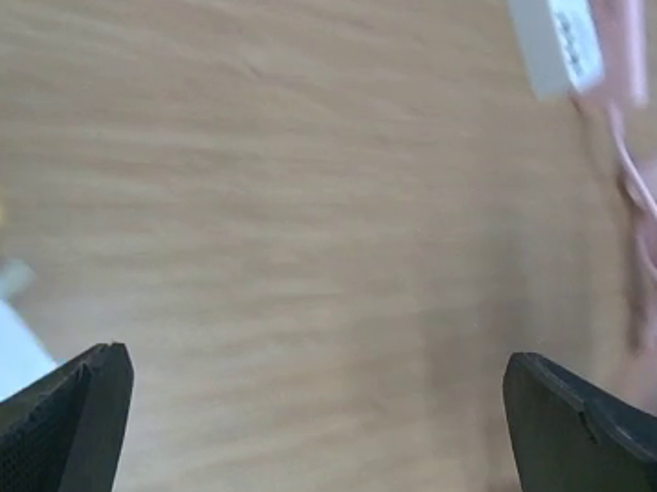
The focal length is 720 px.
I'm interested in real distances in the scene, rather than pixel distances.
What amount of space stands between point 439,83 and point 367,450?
0.216 metres

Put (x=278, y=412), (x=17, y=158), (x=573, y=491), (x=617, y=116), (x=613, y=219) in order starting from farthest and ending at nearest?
1. (x=613, y=219)
2. (x=617, y=116)
3. (x=278, y=412)
4. (x=17, y=158)
5. (x=573, y=491)

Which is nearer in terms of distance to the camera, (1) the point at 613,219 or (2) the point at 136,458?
(2) the point at 136,458

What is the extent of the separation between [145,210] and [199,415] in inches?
3.57

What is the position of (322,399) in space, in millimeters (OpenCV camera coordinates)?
(-3, 76, 357)

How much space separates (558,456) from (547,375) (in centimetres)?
1.4

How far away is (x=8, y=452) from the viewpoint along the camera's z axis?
0.298 ft

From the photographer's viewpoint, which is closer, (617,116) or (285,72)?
(285,72)

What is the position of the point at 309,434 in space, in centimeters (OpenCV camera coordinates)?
(-0.9, 9.2, 35.0)

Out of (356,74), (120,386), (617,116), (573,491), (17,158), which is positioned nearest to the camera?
(573,491)

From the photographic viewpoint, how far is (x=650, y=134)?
2.040ft

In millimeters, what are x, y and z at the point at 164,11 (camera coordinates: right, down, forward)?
(-69, -99, 308)

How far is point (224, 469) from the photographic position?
0.316m

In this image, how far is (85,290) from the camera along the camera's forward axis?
0.912 ft

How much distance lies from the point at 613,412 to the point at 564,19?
421mm

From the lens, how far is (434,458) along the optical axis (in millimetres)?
411

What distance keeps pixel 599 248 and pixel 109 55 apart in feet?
1.321

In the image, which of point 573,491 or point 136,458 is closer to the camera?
point 573,491

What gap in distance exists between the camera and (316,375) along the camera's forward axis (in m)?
0.355

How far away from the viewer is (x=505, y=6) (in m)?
0.479

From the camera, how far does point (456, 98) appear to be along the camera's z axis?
0.441 meters

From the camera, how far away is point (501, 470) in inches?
17.98

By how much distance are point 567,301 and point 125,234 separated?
0.346 meters
